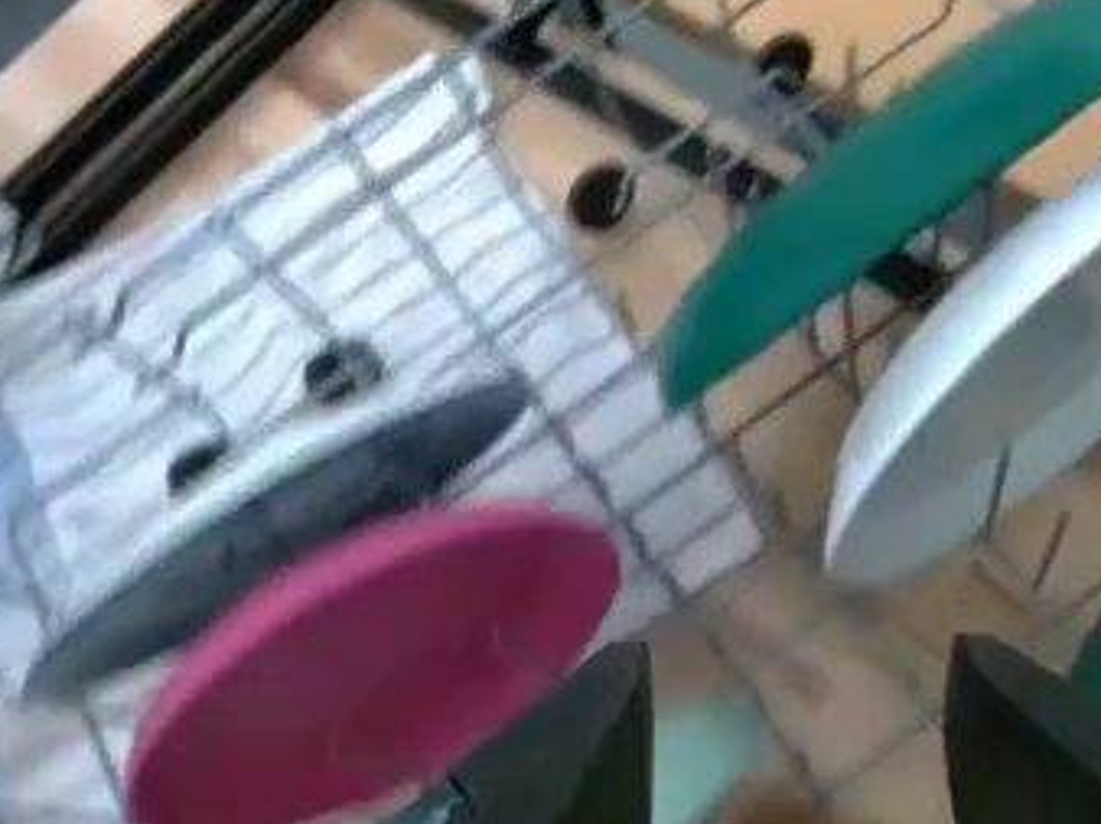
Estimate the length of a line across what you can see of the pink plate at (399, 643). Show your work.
Actual size: about 17.2 cm
Opposite edges: (129, 773), (614, 557)
Apparent size = sqrt((614 - 129)^2 + (773 - 557)^2) = 531 px
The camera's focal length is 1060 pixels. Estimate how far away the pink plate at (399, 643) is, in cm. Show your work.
Depth = focal length * actual size / apparent size = 1060 * 17.2 / 531 = 34.3 cm
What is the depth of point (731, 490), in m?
0.555
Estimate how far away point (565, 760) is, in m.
0.077
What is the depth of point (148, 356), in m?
0.648
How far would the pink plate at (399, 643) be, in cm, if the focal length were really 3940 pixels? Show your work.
Depth = focal length * actual size / apparent size = 3940 * 17.2 / 531 = 127.6 cm
